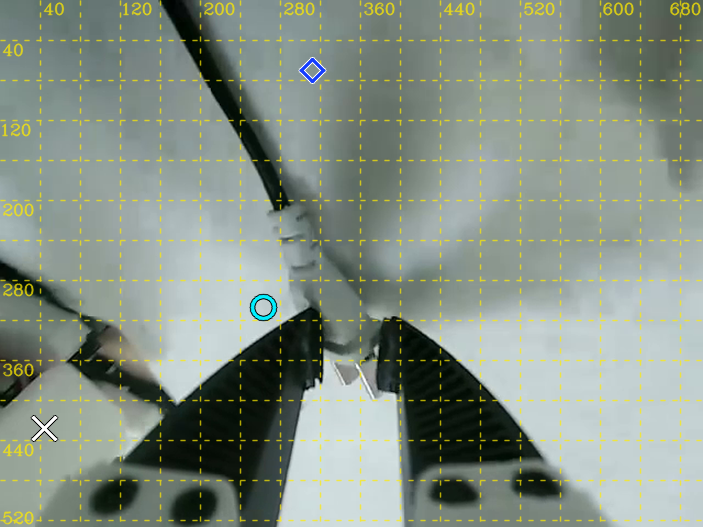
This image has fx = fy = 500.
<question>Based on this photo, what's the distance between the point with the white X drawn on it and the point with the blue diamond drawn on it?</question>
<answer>15.3 cm</answer>
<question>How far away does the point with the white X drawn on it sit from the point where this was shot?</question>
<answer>16.9 cm</answer>
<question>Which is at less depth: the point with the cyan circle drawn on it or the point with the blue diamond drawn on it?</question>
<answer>the point with the blue diamond drawn on it</answer>
